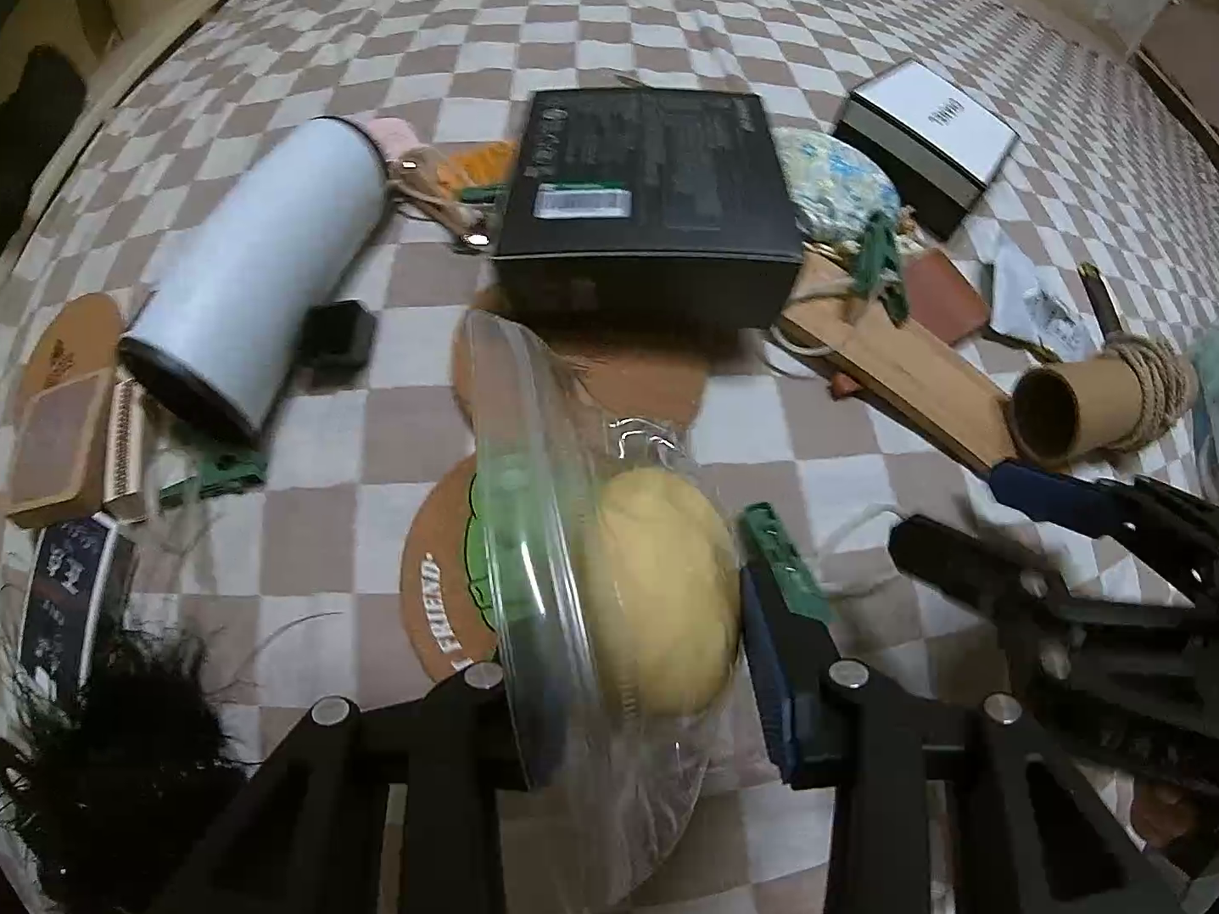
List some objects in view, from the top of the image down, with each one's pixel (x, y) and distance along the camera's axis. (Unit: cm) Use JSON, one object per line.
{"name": "black box", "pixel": [941, 149], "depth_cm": 21.9}
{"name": "black box", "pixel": [629, 203], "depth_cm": 15.6}
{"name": "small black cube", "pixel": [335, 337], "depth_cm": 15.5}
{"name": "white cylinder", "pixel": [257, 345], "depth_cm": 13.0}
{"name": "round cork coaster", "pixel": [661, 378], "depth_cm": 19.3}
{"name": "wooden board", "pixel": [958, 408], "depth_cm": 19.9}
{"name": "cardboard tube", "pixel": [1059, 414], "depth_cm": 18.0}
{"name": "yellow ball", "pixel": [659, 594], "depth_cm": 9.7}
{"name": "round cork coaster", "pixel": [463, 631], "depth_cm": 13.4}

